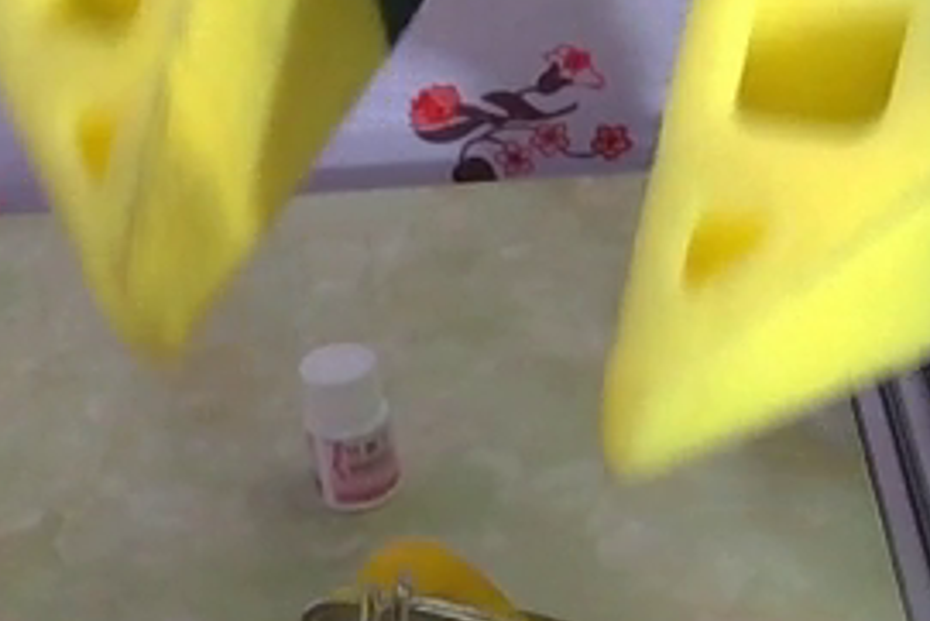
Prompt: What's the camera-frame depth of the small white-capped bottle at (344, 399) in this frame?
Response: About 447 millimeters

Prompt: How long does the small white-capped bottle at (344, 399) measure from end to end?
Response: About 56 millimeters

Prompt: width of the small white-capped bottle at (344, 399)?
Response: About 29 millimeters

